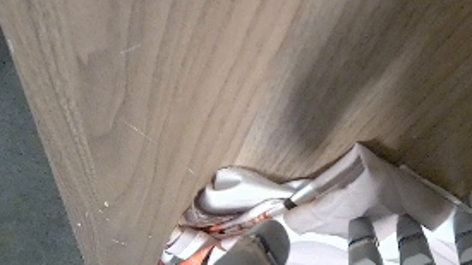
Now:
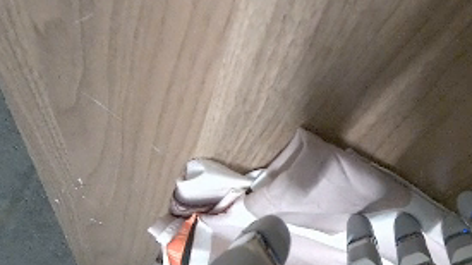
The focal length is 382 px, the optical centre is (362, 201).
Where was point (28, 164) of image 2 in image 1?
[31, 184]
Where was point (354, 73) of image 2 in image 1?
[406, 90]
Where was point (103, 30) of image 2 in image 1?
[150, 59]
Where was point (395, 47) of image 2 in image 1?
[451, 65]
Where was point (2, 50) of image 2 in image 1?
[41, 83]
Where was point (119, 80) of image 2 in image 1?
[160, 106]
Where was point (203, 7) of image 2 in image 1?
[257, 34]
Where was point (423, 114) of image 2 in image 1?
out of view
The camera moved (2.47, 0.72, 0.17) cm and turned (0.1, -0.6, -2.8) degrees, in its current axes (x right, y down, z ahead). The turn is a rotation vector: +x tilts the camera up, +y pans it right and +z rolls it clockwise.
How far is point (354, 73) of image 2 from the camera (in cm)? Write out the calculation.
In image 1: (406, 90)
Lens distortion: small, but non-square pixels can throw off triangulation
Depth by eye ≈ 15.5 cm
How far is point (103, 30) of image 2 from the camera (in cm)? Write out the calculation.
In image 1: (150, 59)
Lens distortion: small, but non-square pixels can throw off triangulation
Depth by eye ≈ 16.8 cm
